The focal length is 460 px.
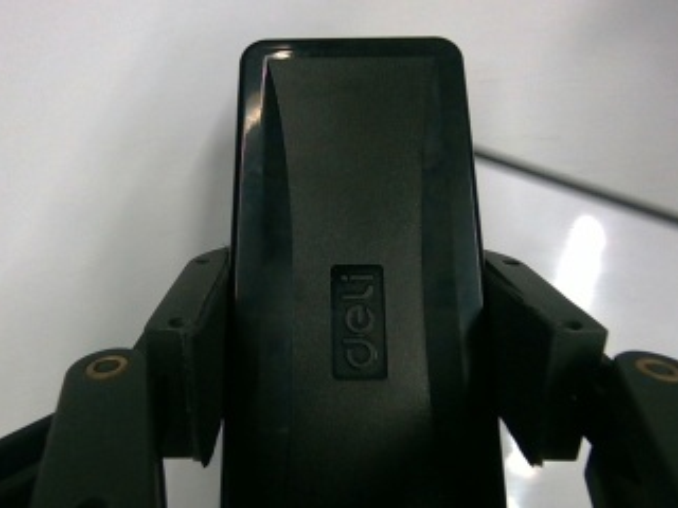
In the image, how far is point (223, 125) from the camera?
5.36 inches

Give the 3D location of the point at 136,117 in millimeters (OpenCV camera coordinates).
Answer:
(-62, -42, 138)

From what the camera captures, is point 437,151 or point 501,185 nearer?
point 437,151

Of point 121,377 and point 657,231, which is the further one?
point 657,231

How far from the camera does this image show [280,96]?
8.8 centimetres

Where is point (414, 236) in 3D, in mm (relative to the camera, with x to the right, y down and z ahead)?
(13, -3, 82)

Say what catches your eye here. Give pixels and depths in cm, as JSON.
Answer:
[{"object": "black rectangular eraser", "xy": [354, 278], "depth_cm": 8.0}]

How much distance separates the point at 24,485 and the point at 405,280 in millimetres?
61

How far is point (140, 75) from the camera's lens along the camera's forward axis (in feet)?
0.463

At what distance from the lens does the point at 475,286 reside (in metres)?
0.080

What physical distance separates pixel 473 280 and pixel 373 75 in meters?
0.043

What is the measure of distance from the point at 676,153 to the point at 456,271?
0.305ft

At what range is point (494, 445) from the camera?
2.93 inches

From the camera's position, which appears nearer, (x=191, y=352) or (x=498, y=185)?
(x=191, y=352)

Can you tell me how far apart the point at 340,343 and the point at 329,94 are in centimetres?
4.7

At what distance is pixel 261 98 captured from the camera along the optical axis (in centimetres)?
8.7

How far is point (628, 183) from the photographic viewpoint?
12.9 cm

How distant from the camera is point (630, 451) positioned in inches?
2.23
